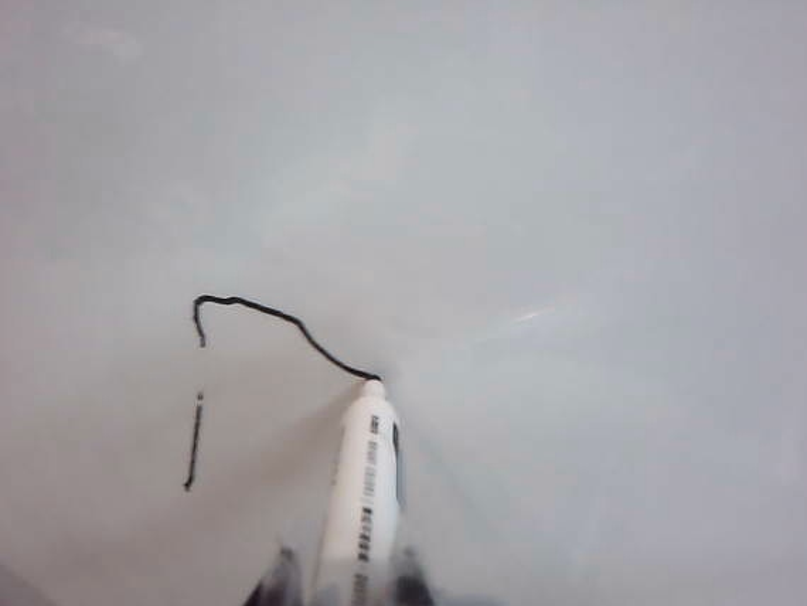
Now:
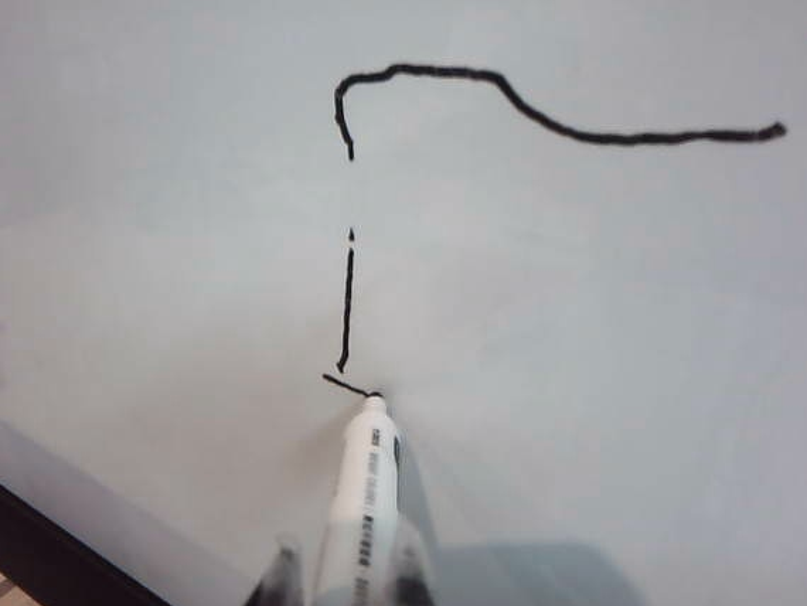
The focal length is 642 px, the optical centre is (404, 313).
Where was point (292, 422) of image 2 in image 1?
[147, 523]
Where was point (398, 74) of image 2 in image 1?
[236, 303]
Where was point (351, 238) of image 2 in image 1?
[200, 398]
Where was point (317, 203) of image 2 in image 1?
[177, 369]
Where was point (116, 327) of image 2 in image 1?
[5, 425]
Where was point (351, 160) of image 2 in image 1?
[203, 348]
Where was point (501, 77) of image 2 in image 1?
[300, 323]
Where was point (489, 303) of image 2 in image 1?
[292, 460]
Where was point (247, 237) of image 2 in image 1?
[122, 380]
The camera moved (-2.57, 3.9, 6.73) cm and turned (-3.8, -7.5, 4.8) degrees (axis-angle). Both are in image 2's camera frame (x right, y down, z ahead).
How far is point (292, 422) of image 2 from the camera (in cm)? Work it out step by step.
Match in image 1: (147, 523)
Lens distortion: small
With the camera's turn undone = (147, 523) rotated by (3.8, 7.5, -4.8) degrees = (259, 485)
Disparity in y = 485 − 422 = 63 px
Pixels from centre = 485 − 313 = 172 px
Depth = (focal length × move down − pixels from centre × move ahead) ÷ disparity = (642 × 3.9 − 172 × 6.73) ÷ 63 = (2503.8 − 1157.56) ÷ 63 = 1346.24 ÷ 63 = 21.4 cm
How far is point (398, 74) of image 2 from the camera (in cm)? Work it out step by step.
Match in image 1: (236, 303)
Lens distortion: small
With the camera's turn undone = (236, 303) rotated by (3.8, 7.5, -4.8) degrees = (321, 271)
Disparity in y = 271 − 74 = 197 px
Pixels from centre = 271 − 313 = -42 px
Depth = (focal length × move down − pixels from centre × move ahead) ÷ disparity = (642 × 3.9 − (-42) × 6.73) ÷ 197 = (2503.8 − (-282.66)) ÷ 197 = 2786.46 ÷ 197 = 14.1 cm
